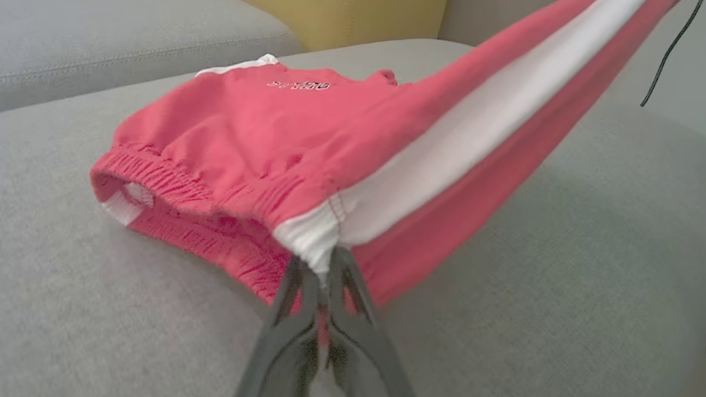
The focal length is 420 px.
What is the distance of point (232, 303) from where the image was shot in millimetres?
196

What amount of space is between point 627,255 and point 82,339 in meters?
0.34

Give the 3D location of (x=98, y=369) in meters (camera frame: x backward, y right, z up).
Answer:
(-0.158, -0.104, -0.070)

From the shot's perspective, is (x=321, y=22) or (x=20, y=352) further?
(x=321, y=22)

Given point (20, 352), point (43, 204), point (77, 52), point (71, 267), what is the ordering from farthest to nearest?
1. point (77, 52)
2. point (43, 204)
3. point (71, 267)
4. point (20, 352)

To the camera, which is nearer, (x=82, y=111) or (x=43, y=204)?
(x=43, y=204)

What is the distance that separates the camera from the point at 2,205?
22.2 centimetres

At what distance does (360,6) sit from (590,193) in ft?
1.90

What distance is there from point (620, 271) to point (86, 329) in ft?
1.03

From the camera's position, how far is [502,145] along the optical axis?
5.47 inches

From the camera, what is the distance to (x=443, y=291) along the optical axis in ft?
0.76

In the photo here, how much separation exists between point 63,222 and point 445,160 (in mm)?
208

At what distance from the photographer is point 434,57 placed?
1.922 feet

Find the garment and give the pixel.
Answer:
(252, 147)

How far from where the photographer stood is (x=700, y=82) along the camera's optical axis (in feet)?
2.92

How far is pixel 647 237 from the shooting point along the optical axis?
0.32 m

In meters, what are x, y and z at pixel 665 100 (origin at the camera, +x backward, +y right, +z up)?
(-0.943, 0.670, 0.210)

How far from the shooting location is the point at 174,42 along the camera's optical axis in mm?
628
